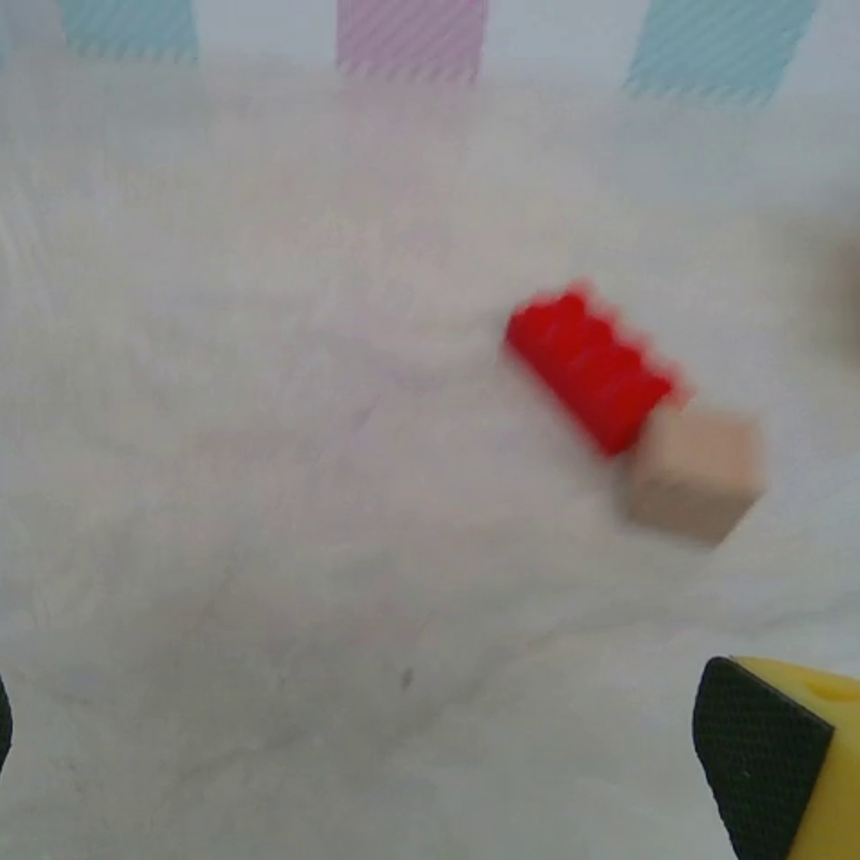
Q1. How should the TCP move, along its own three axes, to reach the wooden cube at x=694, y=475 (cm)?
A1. You'd move 10.1 cm right, 2.8 cm down and 10.9 cm forward.

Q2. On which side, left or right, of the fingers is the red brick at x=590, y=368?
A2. From what I can see, right.

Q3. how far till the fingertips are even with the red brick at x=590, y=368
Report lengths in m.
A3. Something like 0.159 m.

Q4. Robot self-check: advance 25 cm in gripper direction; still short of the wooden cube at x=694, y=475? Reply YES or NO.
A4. NO

